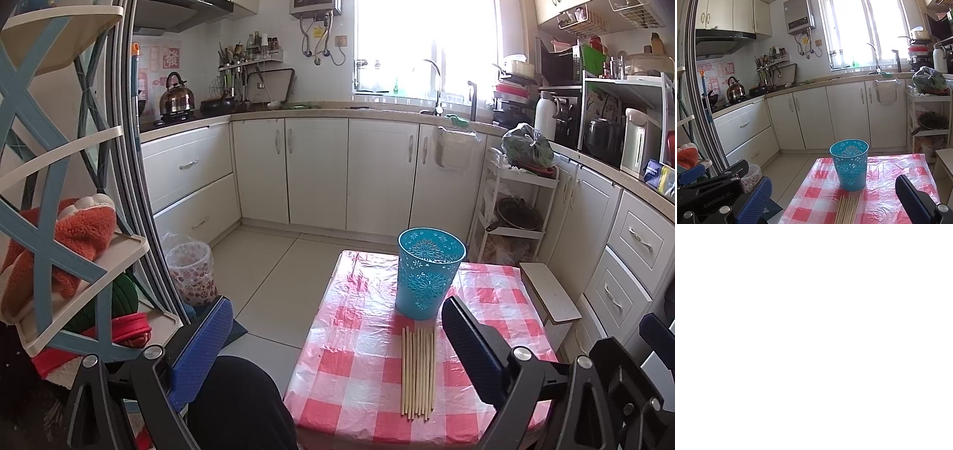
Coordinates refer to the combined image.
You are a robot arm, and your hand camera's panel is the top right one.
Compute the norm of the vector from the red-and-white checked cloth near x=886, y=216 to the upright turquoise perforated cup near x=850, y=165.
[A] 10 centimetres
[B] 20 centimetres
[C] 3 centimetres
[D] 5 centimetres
[B] 20 centimetres

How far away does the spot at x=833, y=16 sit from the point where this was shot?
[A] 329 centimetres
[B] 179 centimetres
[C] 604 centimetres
[B] 179 centimetres

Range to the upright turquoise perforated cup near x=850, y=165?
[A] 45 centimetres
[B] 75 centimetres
[A] 45 centimetres

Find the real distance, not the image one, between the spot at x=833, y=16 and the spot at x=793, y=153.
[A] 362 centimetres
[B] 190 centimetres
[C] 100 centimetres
[B] 190 centimetres

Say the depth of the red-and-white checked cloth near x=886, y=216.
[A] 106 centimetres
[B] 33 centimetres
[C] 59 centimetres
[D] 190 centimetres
[B] 33 centimetres

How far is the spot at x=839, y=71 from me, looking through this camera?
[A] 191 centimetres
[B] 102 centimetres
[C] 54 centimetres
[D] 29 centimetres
[A] 191 centimetres

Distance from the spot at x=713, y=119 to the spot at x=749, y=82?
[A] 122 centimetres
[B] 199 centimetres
[A] 122 centimetres

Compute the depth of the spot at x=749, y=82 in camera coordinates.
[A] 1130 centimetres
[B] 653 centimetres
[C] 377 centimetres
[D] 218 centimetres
[D] 218 centimetres

